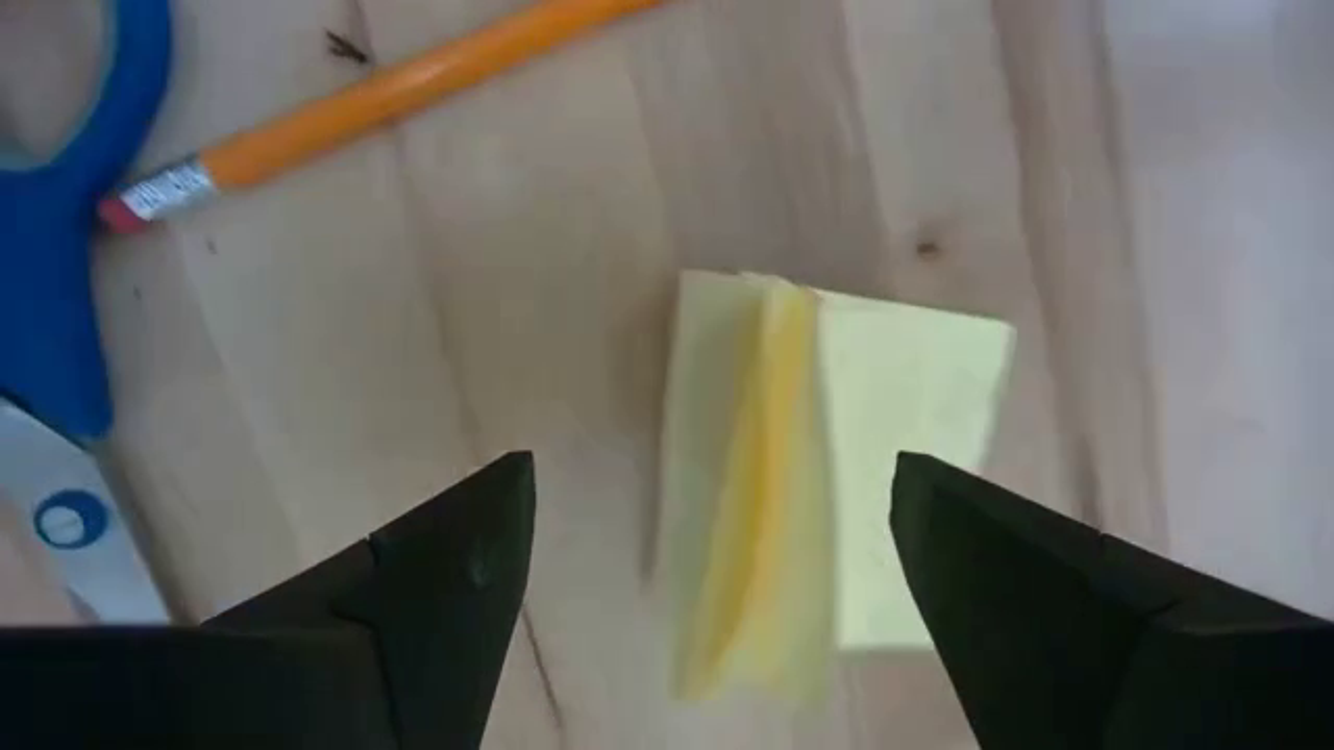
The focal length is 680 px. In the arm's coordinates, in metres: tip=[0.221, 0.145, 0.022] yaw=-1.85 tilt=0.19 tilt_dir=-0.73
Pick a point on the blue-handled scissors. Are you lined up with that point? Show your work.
Blue-handled scissors: at (53, 365)
Where the gripper would land: (701, 432)
Gap right in the picture: about -0.116 m
Gap up in the picture: about 0.017 m
Picture right, in the arm's axes = (cos(yaw), sin(yaw)) = (cos(-1.85), sin(-1.85)) = (-0.276, -0.961)
Picture up, in the arm's axes = (-sin(yaw), cos(yaw)) = (0.961, -0.276)
Move = gap right * picture right + gap up * picture up = -0.116 * (-0.276, -0.961) + 0.017 * (0.961, -0.276) = (0.048, 0.107) m
Goal = tip + move = (0.221, 0.145) + (0.048, 0.107) = (0.269, 0.252) m
Length of the move = sqrt(0.048^2 + 0.107^2) = 0.117 m
Lined up (within 0.02 m)? 0.117 >= 0.02, so no
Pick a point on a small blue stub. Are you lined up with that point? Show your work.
Small blue stub: at (71, 519)
Where the gripper would land: (701, 432)
Gap right in the picture: about -0.118 m
Gap up in the picture: about -0.013 m
Picture right, in the arm's axes = (cos(yaw), sin(yaw)) = (cos(-1.85), sin(-1.85)) = (-0.276, -0.961)
Picture up, in the arm's axes = (-sin(yaw), cos(yaw)) = (0.961, -0.276)
Move = gap right * picture right + gap up * picture up = -0.118 * (-0.276, -0.961) + (-0.013) * (0.961, -0.276) = (0.020, 0.117) m
Goal = tip + move = (0.221, 0.145) + (0.020, 0.117) = (0.241, 0.262) m
Length of the move = sqrt(0.020^2 + 0.117^2) = 0.119 m
Lined up (within 0.02 m)? 0.119 >= 0.02, so no
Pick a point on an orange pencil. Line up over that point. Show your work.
Orange pencil: at (265, 148)
Where the gripper would land: (701, 432)
Gap right in the picture: about -0.079 m
Gap up in the picture: about 0.054 m
Picture right, in the arm's axes = (cos(yaw), sin(yaw)) = (cos(-1.85), sin(-1.85)) = (-0.276, -0.961)
Picture up, in the arm's axes = (-sin(yaw), cos(yaw)) = (0.961, -0.276)
Move = gap right * picture right + gap up * picture up = -0.079 * (-0.276, -0.961) + 0.054 * (0.961, -0.276) = (0.074, 0.061) m
Goal = tip + move = (0.221, 0.145) + (0.074, 0.061) = (0.295, 0.206) m
Length of the move = sqrt(0.074^2 + 0.061^2) = 0.096 m
Lined up to begin with (within 0.02 m)? 0.096 >= 0.02, so no
